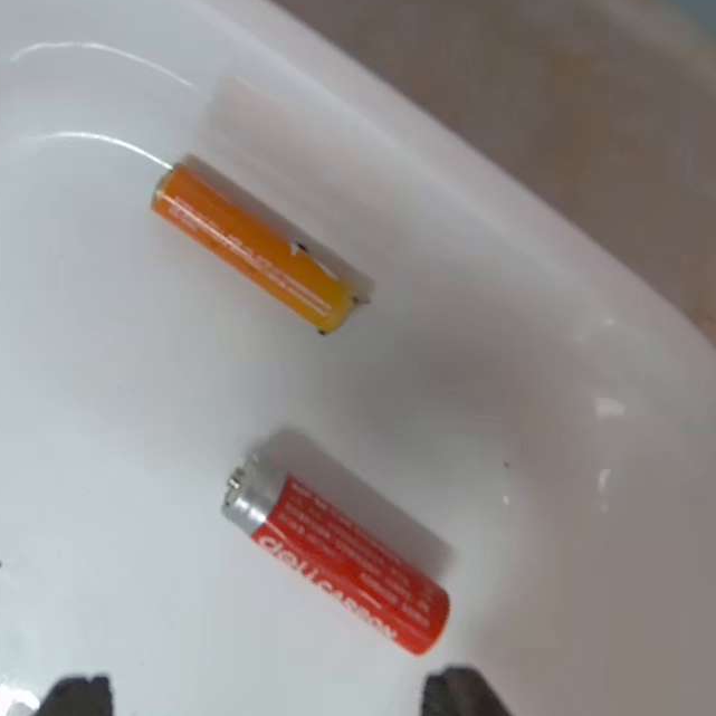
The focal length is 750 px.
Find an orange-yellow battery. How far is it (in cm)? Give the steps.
Position in the image: (196, 208)
Edge pixels: (161, 179), (348, 314)
Apparent span = √((348 − 161)² + (314 − 179)²) = 231 px
Physical span ≈ 4.4 cm
Distance = focal length × physical span / apparent span = 750 × 4.4 / 231 = 14.3 cm
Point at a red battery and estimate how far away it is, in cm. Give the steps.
Position in the image: (299, 528)
Edge pixels: (231, 478), (441, 630)
Apparent span = √((441 − 231)² + (630 − 478)²) = 259 px
Physical span ≈ 5.0 cm
Distance = focal length × physical span / apparent span = 750 × 5.0 / 259 = 14.5 cm
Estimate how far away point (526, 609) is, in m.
0.162
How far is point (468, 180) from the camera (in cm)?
9.7
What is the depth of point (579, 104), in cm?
15.9
